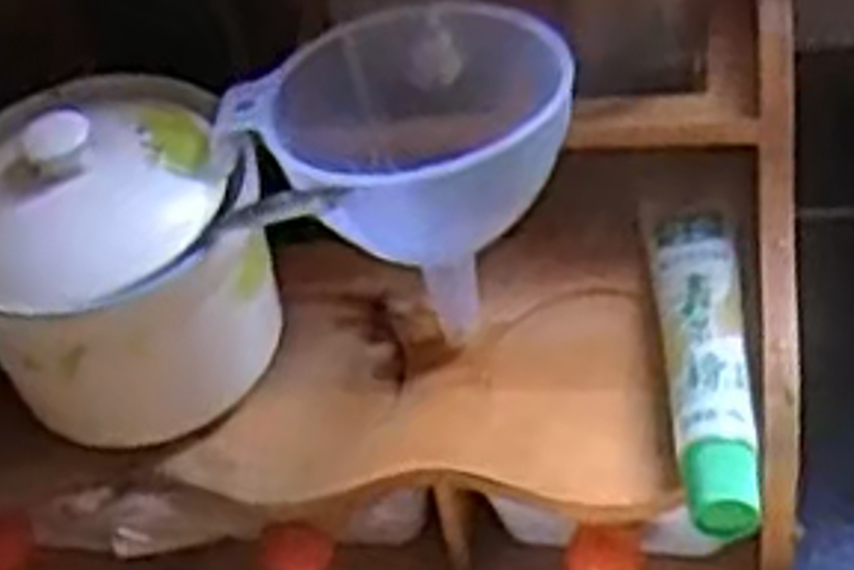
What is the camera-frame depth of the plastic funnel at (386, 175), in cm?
52.4
